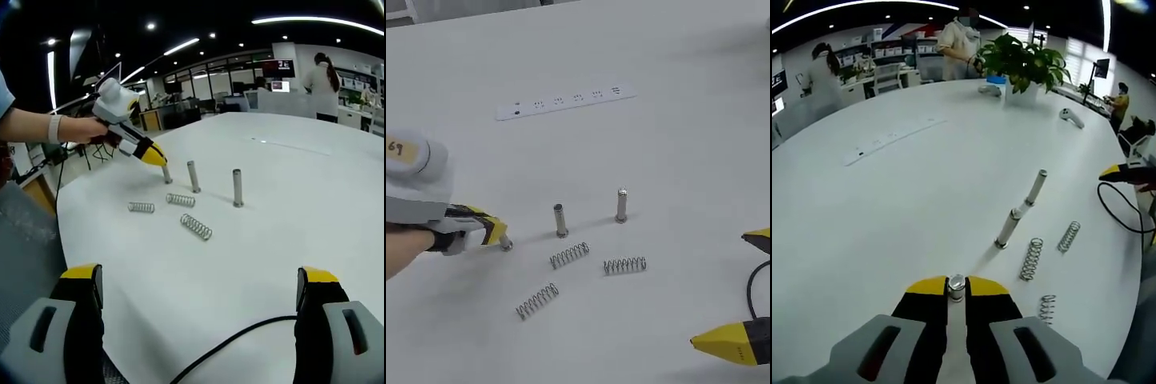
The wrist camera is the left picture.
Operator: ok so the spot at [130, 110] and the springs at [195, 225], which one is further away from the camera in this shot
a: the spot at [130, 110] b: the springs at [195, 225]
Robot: a: the spot at [130, 110]
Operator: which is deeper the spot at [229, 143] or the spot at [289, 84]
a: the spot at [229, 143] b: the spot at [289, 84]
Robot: b: the spot at [289, 84]
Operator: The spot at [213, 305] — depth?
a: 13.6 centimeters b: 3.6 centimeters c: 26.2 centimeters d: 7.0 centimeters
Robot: a: 13.6 centimeters
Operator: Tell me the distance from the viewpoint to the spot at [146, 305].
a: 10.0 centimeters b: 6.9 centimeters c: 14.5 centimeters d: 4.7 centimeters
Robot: c: 14.5 centimeters
